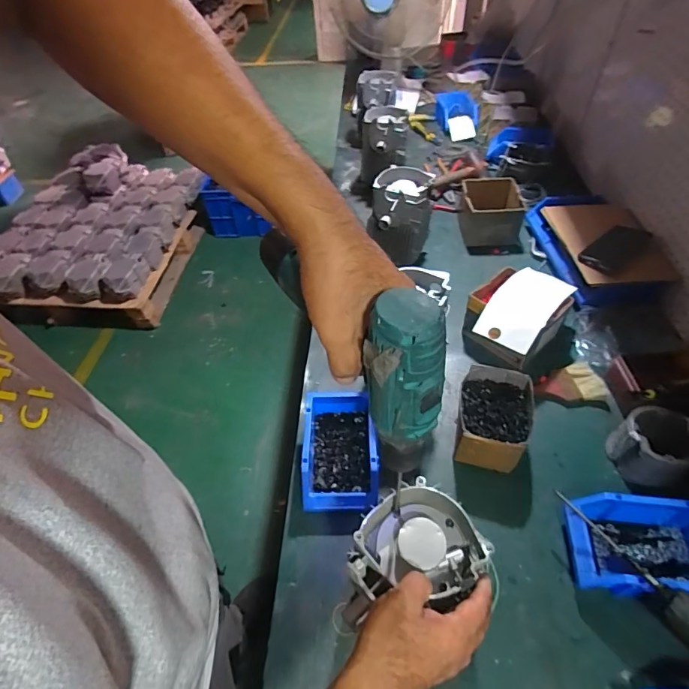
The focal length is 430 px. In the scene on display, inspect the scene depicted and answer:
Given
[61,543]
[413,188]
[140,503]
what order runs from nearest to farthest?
[61,543], [140,503], [413,188]

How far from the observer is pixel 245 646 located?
3.448 ft

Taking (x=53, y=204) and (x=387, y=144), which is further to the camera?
(x=53, y=204)

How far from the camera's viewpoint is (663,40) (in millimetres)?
1060

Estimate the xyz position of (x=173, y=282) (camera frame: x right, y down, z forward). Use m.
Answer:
(-0.838, -0.303, 2.105)

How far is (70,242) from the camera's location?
78.40 inches

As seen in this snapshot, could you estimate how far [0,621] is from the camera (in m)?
0.15

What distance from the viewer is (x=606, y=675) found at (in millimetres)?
532

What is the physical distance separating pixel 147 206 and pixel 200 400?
1175mm

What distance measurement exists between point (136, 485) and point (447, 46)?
7.984 feet

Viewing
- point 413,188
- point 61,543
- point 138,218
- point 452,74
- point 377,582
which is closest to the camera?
point 61,543

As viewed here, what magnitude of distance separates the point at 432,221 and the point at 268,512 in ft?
3.37

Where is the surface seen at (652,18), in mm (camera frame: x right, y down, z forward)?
(736, -779, 1029)

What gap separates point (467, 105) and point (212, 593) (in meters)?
1.71

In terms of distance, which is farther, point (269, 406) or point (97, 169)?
point (97, 169)

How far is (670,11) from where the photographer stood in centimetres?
100.8

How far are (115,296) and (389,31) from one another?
56.59 inches

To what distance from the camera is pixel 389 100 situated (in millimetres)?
1377

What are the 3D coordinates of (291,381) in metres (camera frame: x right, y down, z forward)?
(-0.213, 0.150, 1.737)

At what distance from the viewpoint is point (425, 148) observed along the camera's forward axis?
55.99 inches

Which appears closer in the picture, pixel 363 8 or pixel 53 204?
pixel 363 8

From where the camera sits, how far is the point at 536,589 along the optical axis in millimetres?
596

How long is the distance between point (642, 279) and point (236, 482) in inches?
50.24
